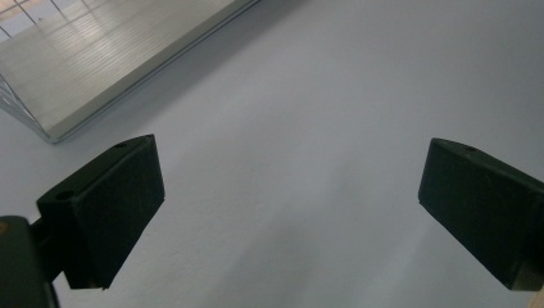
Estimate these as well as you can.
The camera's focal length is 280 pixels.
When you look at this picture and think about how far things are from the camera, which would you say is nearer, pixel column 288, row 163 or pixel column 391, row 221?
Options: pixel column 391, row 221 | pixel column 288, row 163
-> pixel column 391, row 221
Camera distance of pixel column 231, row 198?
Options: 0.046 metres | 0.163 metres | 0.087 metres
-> 0.163 metres
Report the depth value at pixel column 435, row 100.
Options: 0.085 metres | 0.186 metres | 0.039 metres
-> 0.186 metres
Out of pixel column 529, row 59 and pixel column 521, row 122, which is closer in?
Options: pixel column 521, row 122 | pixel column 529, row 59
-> pixel column 521, row 122
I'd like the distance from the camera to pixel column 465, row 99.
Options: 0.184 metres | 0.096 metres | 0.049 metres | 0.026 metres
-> 0.184 metres
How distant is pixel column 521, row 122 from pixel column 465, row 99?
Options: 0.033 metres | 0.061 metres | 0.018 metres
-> 0.033 metres
